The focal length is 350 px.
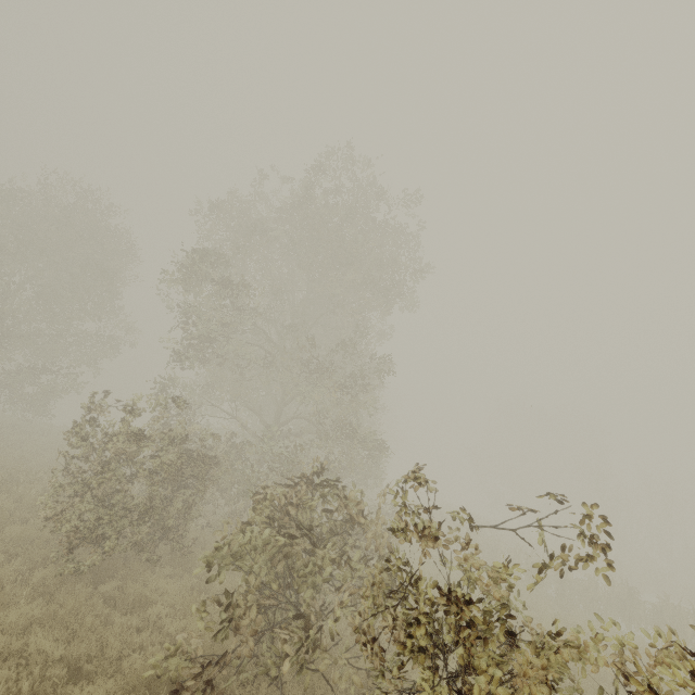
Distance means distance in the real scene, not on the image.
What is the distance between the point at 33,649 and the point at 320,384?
9.61 m

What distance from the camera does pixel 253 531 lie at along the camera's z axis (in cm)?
550

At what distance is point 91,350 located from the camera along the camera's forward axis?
22.1m

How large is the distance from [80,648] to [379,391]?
22.4m

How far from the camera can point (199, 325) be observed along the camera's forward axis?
13219 millimetres

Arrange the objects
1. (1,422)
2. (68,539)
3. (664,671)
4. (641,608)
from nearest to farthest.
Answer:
1. (664,671)
2. (68,539)
3. (641,608)
4. (1,422)

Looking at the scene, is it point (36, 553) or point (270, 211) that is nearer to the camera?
point (36, 553)

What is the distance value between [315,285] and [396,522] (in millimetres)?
16797

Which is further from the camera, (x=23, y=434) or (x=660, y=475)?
(x=660, y=475)

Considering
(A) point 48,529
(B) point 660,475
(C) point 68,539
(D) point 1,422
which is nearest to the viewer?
(C) point 68,539

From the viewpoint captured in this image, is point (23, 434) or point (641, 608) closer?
point (641, 608)

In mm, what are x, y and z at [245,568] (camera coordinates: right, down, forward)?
(-1545, 3364, 5289)

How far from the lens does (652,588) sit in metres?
26.3

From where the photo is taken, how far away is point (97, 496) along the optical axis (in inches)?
308

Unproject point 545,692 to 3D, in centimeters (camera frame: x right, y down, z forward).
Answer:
(109, 189, 190)

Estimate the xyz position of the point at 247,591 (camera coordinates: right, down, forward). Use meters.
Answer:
(-1.48, 3.60, 5.12)

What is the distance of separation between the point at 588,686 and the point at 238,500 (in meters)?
11.0

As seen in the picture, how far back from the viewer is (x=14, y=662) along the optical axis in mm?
4801

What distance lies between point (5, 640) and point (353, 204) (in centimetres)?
1645

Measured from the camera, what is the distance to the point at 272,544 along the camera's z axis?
5.59 m

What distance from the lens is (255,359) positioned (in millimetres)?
14141

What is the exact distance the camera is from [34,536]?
8555 mm
